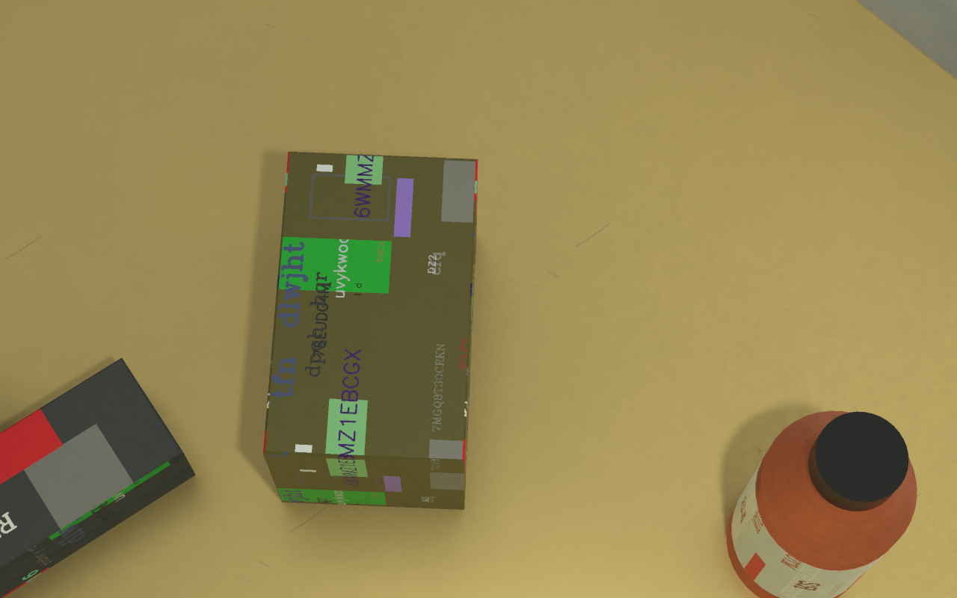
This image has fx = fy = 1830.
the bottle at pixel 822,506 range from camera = 0.602 metres
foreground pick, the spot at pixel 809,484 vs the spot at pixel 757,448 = The spot at pixel 809,484
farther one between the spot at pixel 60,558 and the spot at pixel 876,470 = The spot at pixel 60,558
